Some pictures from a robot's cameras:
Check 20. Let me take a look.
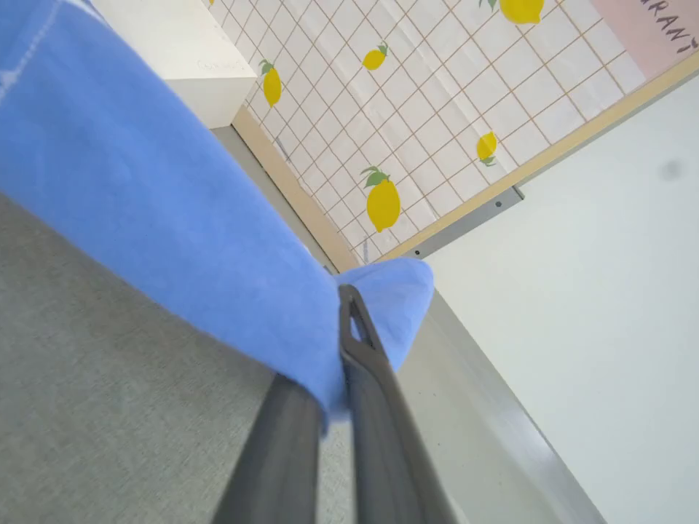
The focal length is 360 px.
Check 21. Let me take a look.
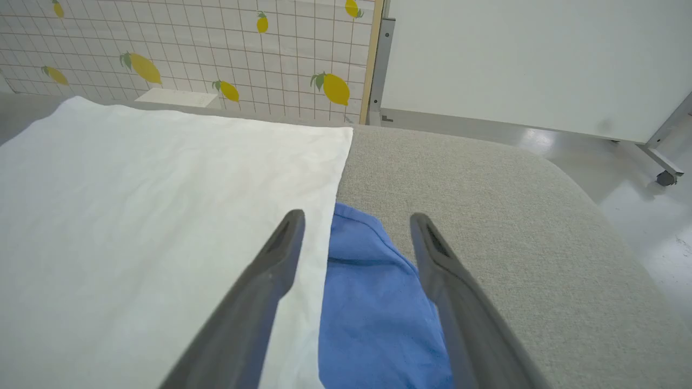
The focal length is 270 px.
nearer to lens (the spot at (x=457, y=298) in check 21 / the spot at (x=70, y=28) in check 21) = spot at (x=457, y=298) in check 21
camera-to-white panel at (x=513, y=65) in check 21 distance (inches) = 34.2
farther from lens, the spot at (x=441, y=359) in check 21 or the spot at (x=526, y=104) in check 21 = spot at (x=526, y=104) in check 21
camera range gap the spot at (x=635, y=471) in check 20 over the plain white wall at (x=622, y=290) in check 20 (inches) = 5.7
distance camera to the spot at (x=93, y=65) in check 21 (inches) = 31.8
